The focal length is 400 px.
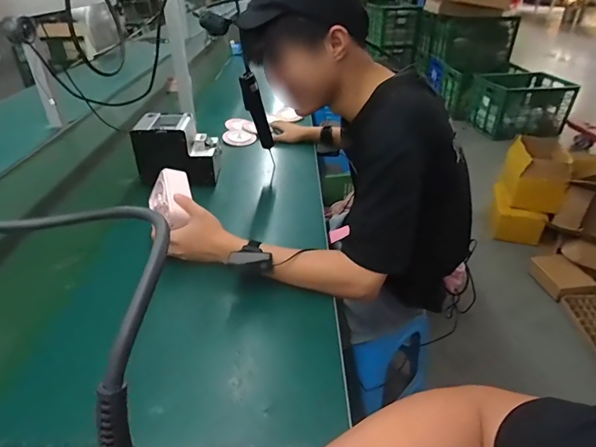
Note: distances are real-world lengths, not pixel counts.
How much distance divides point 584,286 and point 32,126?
216.1 cm

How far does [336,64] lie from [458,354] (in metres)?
1.118

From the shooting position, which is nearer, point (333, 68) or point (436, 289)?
point (333, 68)

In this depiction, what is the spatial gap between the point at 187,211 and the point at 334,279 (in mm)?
286

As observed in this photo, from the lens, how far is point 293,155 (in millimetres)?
1238

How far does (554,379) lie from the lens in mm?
1323

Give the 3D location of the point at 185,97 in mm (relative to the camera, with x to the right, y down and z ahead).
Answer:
(-363, -409, 1284)

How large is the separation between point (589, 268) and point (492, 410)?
1.799 m

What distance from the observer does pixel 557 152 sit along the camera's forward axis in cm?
199.7

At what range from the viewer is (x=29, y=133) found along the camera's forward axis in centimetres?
128.8

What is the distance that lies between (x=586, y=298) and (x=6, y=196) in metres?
2.176

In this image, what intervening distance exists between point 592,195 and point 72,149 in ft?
6.867

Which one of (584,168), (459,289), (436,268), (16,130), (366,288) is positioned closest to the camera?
(366,288)

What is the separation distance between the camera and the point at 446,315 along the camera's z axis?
1186mm

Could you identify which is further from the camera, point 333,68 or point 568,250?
point 568,250

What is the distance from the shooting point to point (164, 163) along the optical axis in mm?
933

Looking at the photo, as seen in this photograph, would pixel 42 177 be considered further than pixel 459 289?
Yes

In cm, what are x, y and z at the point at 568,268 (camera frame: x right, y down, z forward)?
(116.6, 19.6, 171.2)

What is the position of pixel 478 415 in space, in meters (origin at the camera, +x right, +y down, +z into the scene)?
(0.146, 0.155, 0.320)

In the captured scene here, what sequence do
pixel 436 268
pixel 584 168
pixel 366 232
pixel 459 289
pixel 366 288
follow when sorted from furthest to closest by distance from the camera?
pixel 584 168, pixel 459 289, pixel 436 268, pixel 366 232, pixel 366 288

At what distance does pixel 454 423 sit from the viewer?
312mm

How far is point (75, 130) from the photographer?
1376mm

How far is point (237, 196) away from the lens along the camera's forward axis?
1.540m
